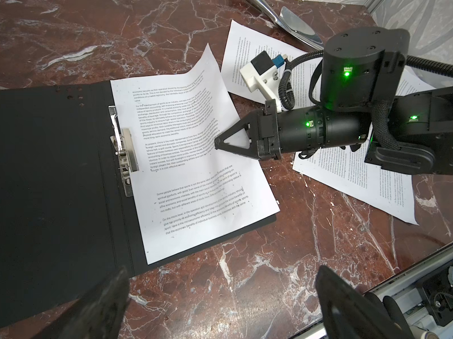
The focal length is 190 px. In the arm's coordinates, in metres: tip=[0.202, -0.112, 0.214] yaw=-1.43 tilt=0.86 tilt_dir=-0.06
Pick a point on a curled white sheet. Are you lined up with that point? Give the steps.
Curled white sheet: pixel (195, 191)
Going straight down, the gripper lands at: (187, 258)
Error right in the picture ≈ 0.008 m
Error up in the picture ≈ 0.096 m
Picture right, in the arm's axes = (cos(yaw), sin(yaw)) = (cos(-1.43), sin(-1.43)) = (0.140, -0.990)
Picture up, in the arm's axes = (-sin(yaw), cos(yaw)) = (0.990, 0.140)
Move = error right * picture right + error up * picture up = 0.008 * (0.140, -0.990) + 0.096 * (0.990, 0.140) = (0.096, 0.006) m
Target = tip + move = (0.202, -0.112) + (0.096, 0.006) = (0.298, -0.106) m
Length of the move = sqrt(0.096^2 + 0.006^2) = 0.096 m
Lined up (within 0.02 m)? 0.096 >= 0.02, so no
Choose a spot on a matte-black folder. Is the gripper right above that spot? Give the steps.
Matte-black folder: pixel (33, 176)
Going straight down, the gripper lands at: (187, 258)
Error right in the picture ≈ -0.221 m
Error up in the picture ≈ 0.104 m
Picture right, in the arm's axes = (cos(yaw), sin(yaw)) = (cos(-1.43), sin(-1.43)) = (0.140, -0.990)
Picture up, in the arm's axes = (-sin(yaw), cos(yaw)) = (0.990, 0.140)
Move = error right * picture right + error up * picture up = -0.221 * (0.140, -0.990) + 0.104 * (0.990, 0.140) = (0.072, 0.233) m
Target = tip + move = (0.202, -0.112) + (0.072, 0.233) = (0.274, 0.121) m
Length of the move = sqrt(0.072^2 + 0.233^2) = 0.244 m
Lined up (within 0.02 m)? 0.244 >= 0.02, so no
